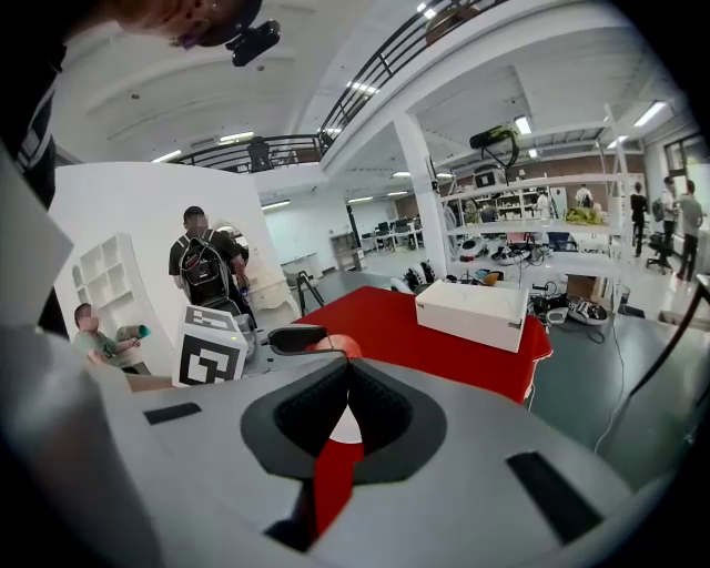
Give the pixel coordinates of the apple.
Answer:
[333, 346]

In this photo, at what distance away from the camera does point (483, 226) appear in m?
1.631

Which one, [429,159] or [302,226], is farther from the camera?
[302,226]

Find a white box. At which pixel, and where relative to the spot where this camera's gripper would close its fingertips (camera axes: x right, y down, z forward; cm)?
(473,315), offset (24.8, 1.9, 18.2)

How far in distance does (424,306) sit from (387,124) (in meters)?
2.587

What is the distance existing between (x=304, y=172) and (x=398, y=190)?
12.289 ft

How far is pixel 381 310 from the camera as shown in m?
0.574

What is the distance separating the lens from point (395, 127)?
1.707 meters

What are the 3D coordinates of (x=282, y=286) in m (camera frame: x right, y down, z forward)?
(-0.717, 0.077, 1.657)

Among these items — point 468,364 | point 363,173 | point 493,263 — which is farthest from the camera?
point 363,173

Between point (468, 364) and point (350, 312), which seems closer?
point (468, 364)

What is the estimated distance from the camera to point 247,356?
0.157 metres

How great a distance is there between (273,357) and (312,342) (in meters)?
0.091

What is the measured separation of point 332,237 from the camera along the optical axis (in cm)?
495.7

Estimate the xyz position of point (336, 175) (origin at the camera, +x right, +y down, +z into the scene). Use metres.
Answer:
(-0.347, -2.357, 3.467)

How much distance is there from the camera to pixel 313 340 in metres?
0.261

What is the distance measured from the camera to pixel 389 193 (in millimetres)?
5553

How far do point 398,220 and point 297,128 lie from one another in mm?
4869

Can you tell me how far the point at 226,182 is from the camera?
1.566 metres
